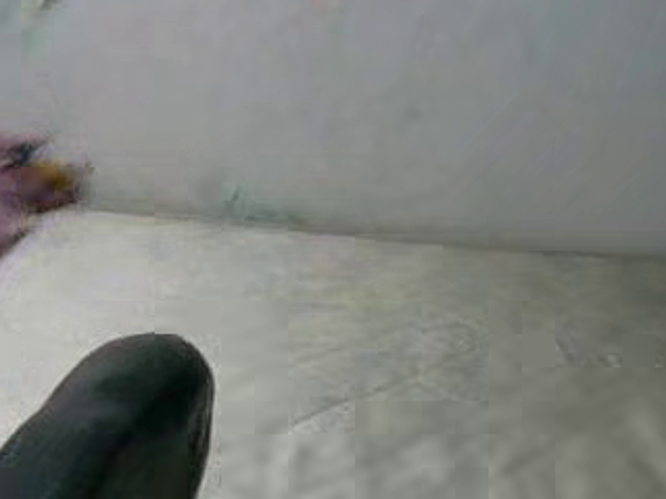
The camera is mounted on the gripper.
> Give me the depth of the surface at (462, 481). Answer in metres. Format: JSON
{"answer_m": 0.752}
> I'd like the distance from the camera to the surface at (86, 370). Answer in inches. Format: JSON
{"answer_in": 3.5}
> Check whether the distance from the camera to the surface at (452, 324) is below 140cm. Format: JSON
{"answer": true}
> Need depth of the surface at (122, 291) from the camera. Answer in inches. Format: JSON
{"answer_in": 42.6}
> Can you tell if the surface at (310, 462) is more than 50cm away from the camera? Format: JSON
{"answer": true}
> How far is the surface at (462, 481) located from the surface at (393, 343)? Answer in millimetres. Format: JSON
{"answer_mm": 275}
